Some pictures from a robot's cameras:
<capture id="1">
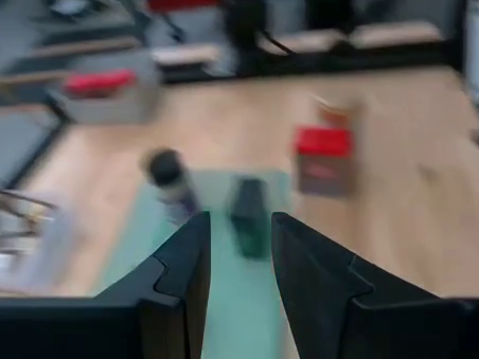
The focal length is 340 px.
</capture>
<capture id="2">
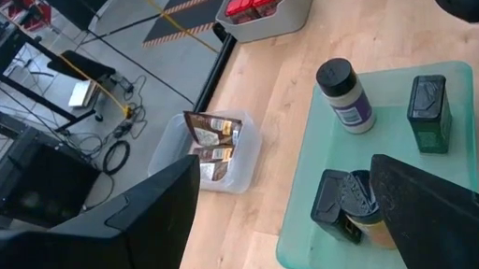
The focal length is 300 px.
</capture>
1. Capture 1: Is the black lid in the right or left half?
left
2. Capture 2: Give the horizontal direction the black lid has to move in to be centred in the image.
left
